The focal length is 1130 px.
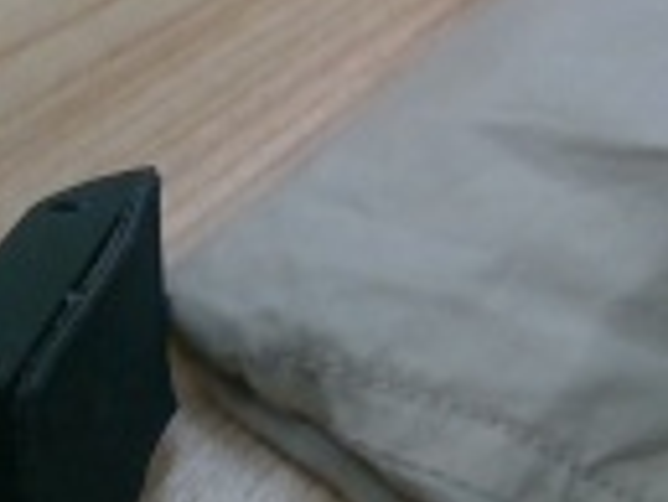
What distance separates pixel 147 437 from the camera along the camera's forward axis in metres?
0.10

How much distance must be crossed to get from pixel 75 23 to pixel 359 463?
0.222 feet

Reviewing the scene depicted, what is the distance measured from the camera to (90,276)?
7.9cm

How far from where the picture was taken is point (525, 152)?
109 millimetres

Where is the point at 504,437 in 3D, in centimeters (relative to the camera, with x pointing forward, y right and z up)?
(9.1, 1.4, -1.5)

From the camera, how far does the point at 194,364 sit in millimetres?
97

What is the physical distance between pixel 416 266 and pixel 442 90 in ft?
0.09

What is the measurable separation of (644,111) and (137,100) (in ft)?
0.18

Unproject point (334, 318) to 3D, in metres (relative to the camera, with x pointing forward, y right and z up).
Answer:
(0.096, 0.000, -0.006)

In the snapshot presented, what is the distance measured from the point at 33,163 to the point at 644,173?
0.212ft

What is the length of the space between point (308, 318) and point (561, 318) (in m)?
0.02

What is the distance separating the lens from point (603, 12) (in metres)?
0.13

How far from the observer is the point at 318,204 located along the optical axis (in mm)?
104

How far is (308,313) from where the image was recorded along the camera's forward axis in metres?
0.10

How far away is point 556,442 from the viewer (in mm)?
91

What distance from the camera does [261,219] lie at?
0.337ft

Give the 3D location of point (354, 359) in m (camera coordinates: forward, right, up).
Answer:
(0.094, 0.002, -0.009)
